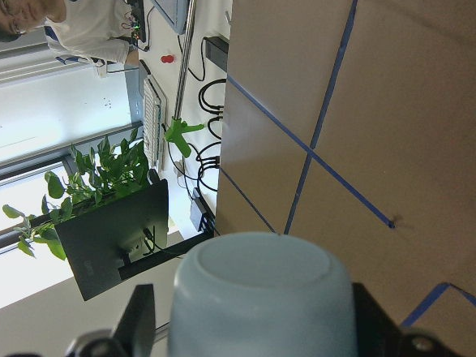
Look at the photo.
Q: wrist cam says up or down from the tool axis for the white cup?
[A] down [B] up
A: B
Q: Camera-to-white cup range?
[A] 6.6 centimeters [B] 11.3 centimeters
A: B
